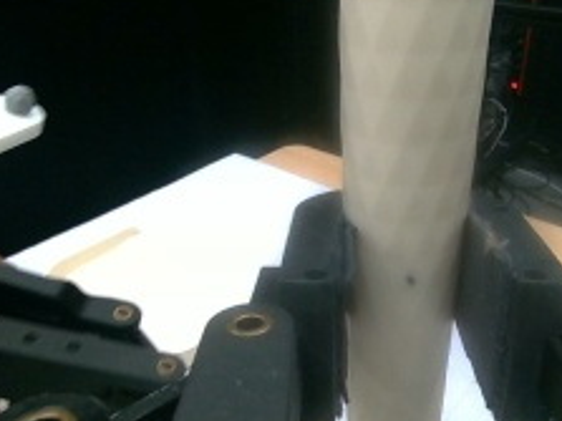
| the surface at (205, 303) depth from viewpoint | 433 mm |
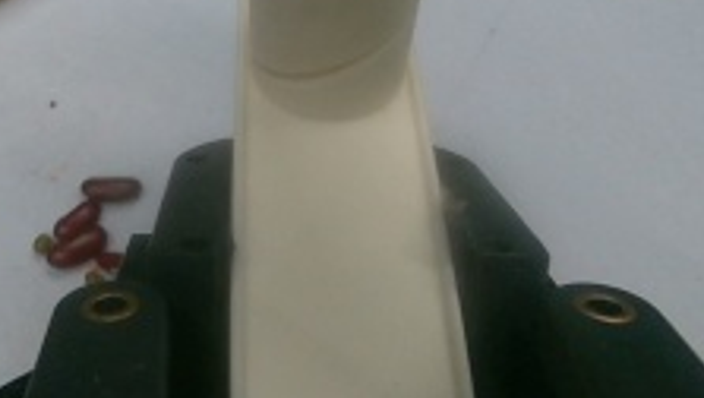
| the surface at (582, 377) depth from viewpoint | 66 mm |
